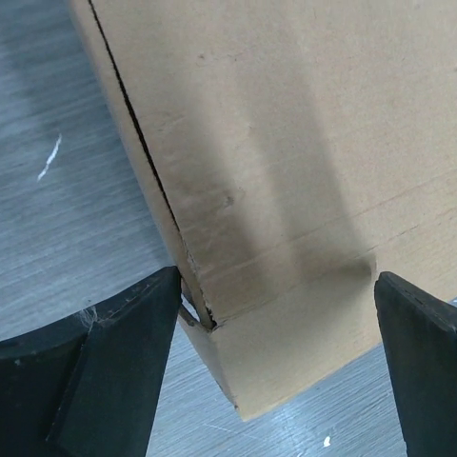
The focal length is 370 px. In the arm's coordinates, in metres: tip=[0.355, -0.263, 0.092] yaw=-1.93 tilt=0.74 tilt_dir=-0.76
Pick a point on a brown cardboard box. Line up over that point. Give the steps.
Brown cardboard box: at (319, 145)
Spot straight below the gripper: (274, 272)
Offset right in the image: about 0.016 m
Offset up in the image: about 0.050 m
Image right, in the arm's axes = (cos(yaw), sin(yaw)) = (cos(-1.93), sin(-1.93)) = (-0.352, -0.936)
Image up, in the arm's axes = (-sin(yaw), cos(yaw)) = (0.936, -0.352)
Move = offset right * image right + offset up * image up = 0.016 * (-0.352, -0.936) + 0.050 * (0.936, -0.352) = (0.041, -0.033) m
Goal = tip + move = (0.355, -0.263) + (0.041, -0.033) = (0.396, -0.296) m
Distance to move = sqrt(0.041^2 + (-0.033)^2) = 0.053 m
Lined up before moving (within 0.02 m)? 0.053 >= 0.02, so no
